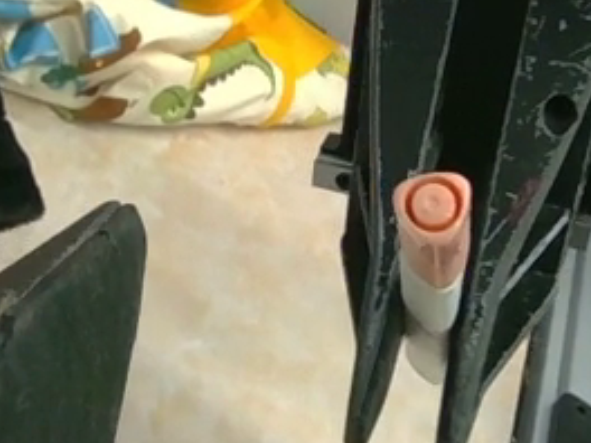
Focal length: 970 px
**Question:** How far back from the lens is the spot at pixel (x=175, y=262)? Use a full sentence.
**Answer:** From the lens, the spot at pixel (x=175, y=262) is about 20.7 in away.

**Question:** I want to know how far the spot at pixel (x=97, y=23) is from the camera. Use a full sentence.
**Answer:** The distance from the camera to the spot at pixel (x=97, y=23) is 20.1 in.

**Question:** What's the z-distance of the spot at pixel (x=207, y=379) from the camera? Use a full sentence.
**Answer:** Measured from the camera, the spot at pixel (x=207, y=379) is 19.0 in away.

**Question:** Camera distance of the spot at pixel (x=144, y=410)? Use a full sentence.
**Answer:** Seen from the camera, the spot at pixel (x=144, y=410) lies at a depth of 17.9 in.

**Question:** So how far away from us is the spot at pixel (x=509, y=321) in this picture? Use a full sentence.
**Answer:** Looking through the camera, the spot at pixel (x=509, y=321) is about 9.6 in away.

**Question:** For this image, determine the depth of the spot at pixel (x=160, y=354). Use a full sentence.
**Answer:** The z-distance from the camera to the spot at pixel (x=160, y=354) is 18.8 in.

